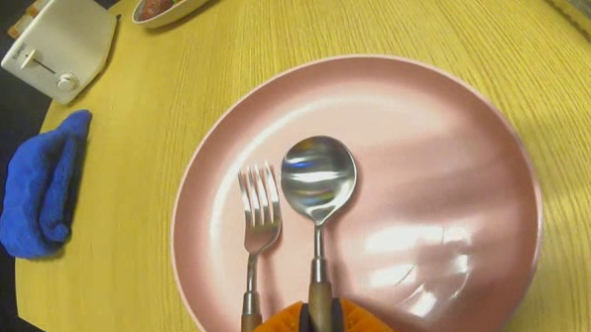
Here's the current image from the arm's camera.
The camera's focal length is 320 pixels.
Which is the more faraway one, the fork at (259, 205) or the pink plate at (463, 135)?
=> the fork
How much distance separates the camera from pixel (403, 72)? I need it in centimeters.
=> around 17.8 cm
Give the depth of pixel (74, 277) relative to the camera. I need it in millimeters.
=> around 274 mm
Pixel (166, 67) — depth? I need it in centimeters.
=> around 33.3 cm
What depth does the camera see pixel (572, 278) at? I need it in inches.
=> around 4.4 in
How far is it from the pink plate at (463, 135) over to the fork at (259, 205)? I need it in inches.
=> around 5.2 in
